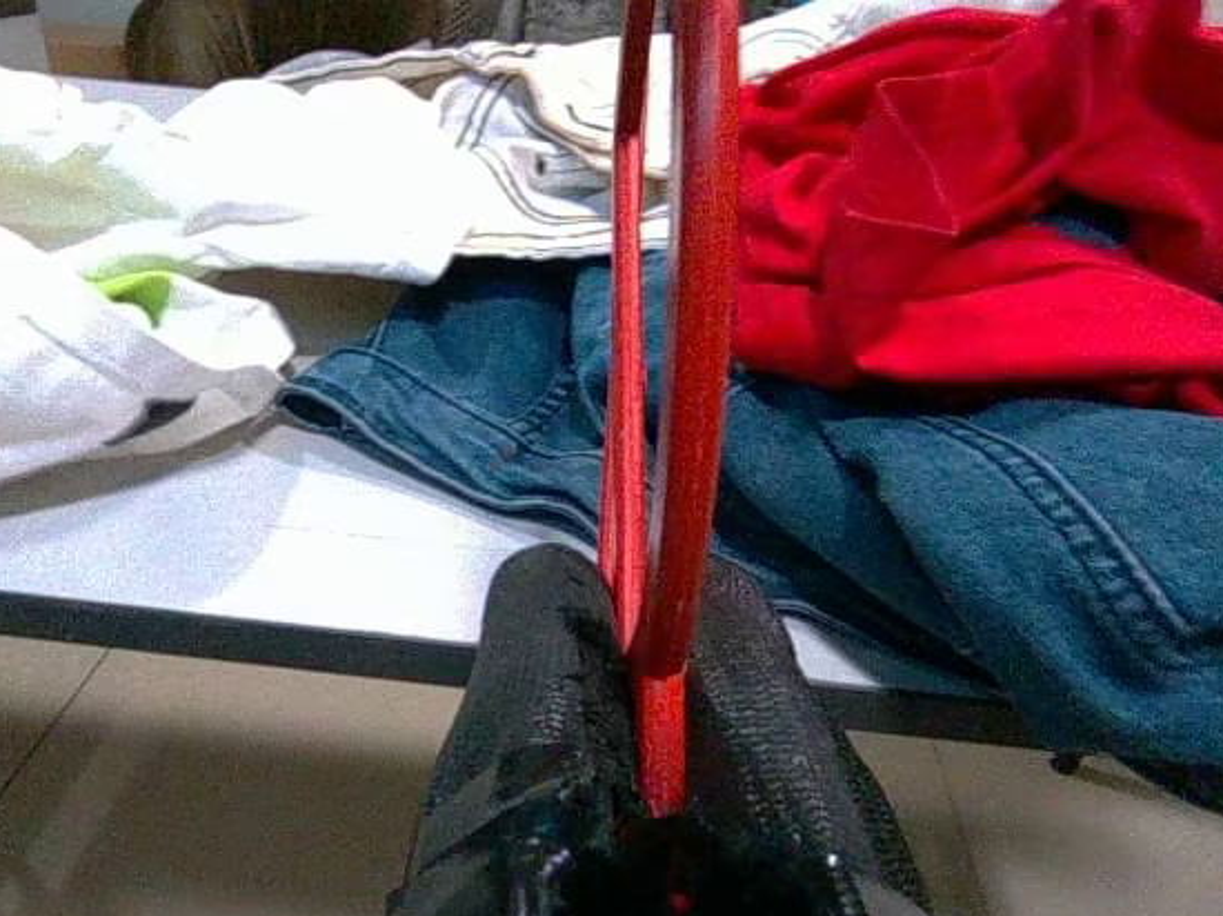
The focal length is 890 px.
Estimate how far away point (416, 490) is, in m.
0.278
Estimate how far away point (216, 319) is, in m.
0.305
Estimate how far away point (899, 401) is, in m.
0.225
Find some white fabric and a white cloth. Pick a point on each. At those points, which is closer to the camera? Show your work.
White fabric: at (10, 372), depth ≈ 23.8 cm
White cloth: at (341, 178), depth ≈ 32.0 cm
Comparison: 23.8 < 32.0
Answer: white fabric
